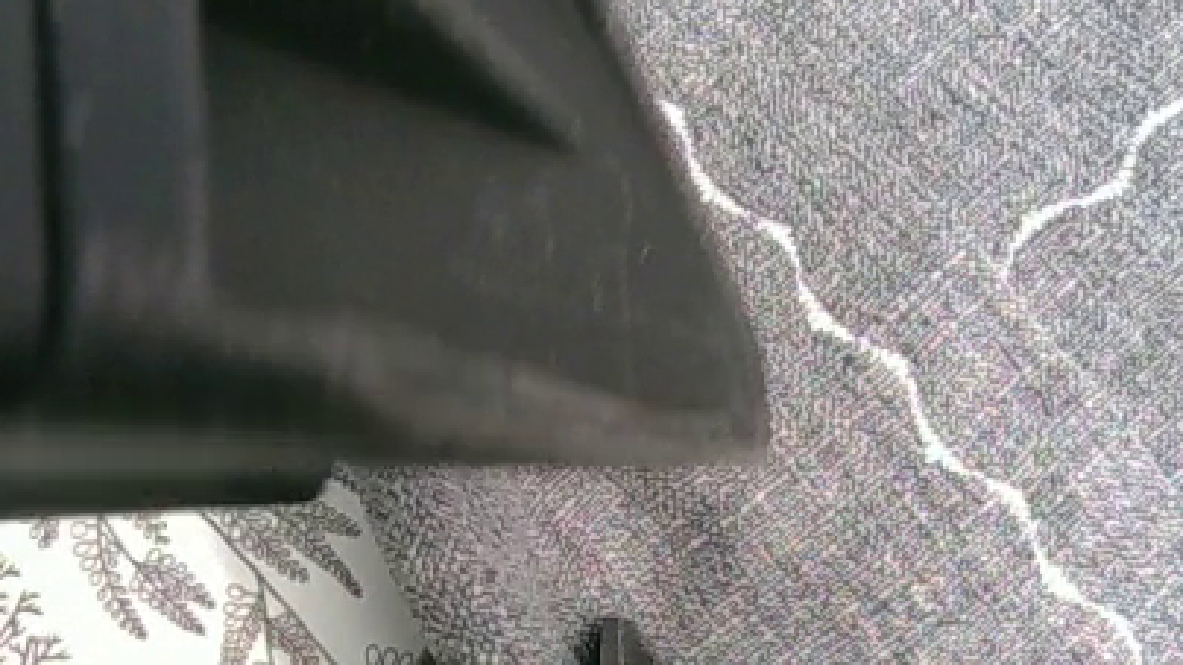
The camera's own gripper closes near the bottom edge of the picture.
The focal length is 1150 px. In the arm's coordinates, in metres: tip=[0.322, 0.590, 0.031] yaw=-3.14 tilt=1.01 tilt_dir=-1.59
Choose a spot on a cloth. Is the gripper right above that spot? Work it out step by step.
Cloth: pixel (1076, 95)
Where the gripper would land: (543, 650)
Gap right in the image ≈ 0.073 m
Gap up in the image ≈ 0.077 m
Image right, in the arm's axes = (cos(yaw), sin(yaw)) = (cos(-3.14), sin(-3.14)) = (-1.000, -0.002)
Image up, in the arm's axes = (-sin(yaw), cos(yaw)) = (0.002, -1.000)
Move = gap right × image right + gap up × image up = 0.073 × (-1.000, -0.002) + 0.077 × (0.002, -1.000) = (-0.073, -0.077) m
Target = tip + move = (0.322, 0.590) + (-0.073, -0.077) = (0.249, 0.513) m
Length of the move = √((-0.073)² + (-0.077)²) = 0.106 m
Lined up (within 0.02 m)? 0.106 ≥ 0.02, so no
